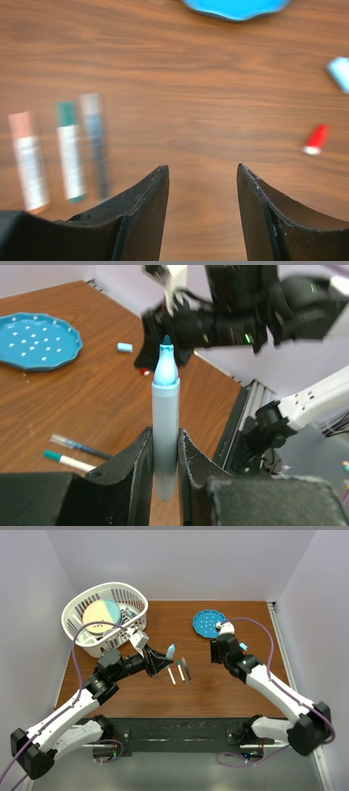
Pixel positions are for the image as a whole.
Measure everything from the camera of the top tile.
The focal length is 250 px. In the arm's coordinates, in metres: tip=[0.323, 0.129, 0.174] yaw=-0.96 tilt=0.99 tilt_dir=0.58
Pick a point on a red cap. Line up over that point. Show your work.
Red cap: pixel (316, 139)
Where the gripper would land: (197, 170)
Error right in the picture: about 0.147 m
Error up in the picture: about 0.037 m
Picture right, in the arm's axes = (cos(yaw), sin(yaw)) = (cos(-0.96), sin(-0.96)) = (0.574, -0.819)
Picture up, in the arm's axes = (-sin(yaw), cos(yaw)) = (0.819, 0.574)
Move = error right * picture right + error up * picture up = 0.147 * (0.574, -0.819) + 0.037 * (0.819, 0.574) = (0.115, -0.099) m
New position = tip + move = (0.323, 0.129) + (0.115, -0.099) = (0.438, 0.030) m
Distance to move = sqrt(0.115^2 + (-0.099)^2) = 0.152 m
Lined up before the move (within 0.02 m)? 0.152 >= 0.02, so no
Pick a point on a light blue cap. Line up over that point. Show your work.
Light blue cap: pixel (345, 73)
Where the gripper would land: (197, 170)
Error right in the picture: about 0.184 m
Error up in the picture: about 0.119 m
Picture right, in the arm's axes = (cos(yaw), sin(yaw)) = (cos(-0.96), sin(-0.96)) = (0.574, -0.819)
Picture up, in the arm's axes = (-sin(yaw), cos(yaw)) = (0.819, 0.574)
Move = error right * picture right + error up * picture up = 0.184 * (0.574, -0.819) + 0.119 * (0.819, 0.574) = (0.203, -0.082) m
New position = tip + move = (0.323, 0.129) + (0.203, -0.082) = (0.526, 0.047) m
Distance to move = sqrt(0.203^2 + (-0.082)^2) = 0.219 m
Lined up before the move (within 0.02 m)? 0.219 >= 0.02, so no
